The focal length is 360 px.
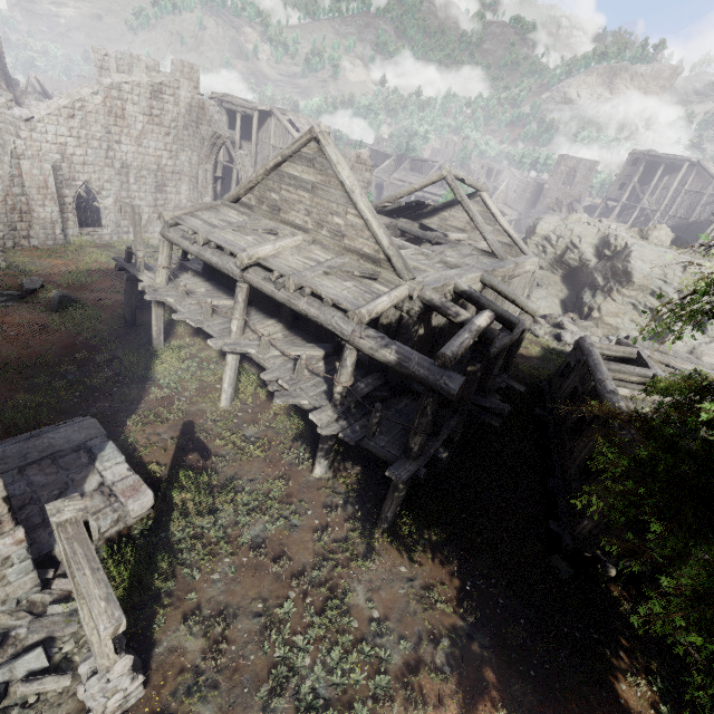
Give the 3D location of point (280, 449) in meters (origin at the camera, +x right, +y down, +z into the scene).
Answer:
(-2.44, 2.93, 11.38)

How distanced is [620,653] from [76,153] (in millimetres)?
32438

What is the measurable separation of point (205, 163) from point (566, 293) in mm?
28314

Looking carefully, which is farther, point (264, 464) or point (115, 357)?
point (115, 357)

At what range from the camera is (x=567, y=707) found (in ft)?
22.7

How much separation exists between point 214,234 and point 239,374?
17.1ft

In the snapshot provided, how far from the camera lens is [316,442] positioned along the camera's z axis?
11.9 metres

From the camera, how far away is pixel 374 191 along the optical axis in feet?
165

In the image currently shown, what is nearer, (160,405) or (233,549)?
(233,549)

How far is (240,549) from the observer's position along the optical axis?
8.49 meters

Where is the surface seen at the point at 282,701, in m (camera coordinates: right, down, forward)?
(-1.31, 6.06, 6.28)

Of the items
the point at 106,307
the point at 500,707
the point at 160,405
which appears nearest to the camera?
the point at 500,707

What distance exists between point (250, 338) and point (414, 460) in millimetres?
6485

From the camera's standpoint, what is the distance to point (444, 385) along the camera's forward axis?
7.64 meters

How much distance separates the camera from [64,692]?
5961 millimetres

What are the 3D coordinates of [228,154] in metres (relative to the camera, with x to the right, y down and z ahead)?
(-13.59, -21.36, 37.66)

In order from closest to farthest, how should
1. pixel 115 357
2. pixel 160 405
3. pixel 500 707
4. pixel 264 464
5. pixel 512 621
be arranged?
pixel 500 707
pixel 512 621
pixel 264 464
pixel 160 405
pixel 115 357

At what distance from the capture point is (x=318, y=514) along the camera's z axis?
9.65m

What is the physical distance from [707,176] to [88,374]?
198 feet

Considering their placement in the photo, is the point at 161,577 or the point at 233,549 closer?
the point at 161,577

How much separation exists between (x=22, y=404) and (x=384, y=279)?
38.1ft

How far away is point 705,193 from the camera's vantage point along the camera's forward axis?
40.5 metres

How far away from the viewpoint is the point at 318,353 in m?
11.5
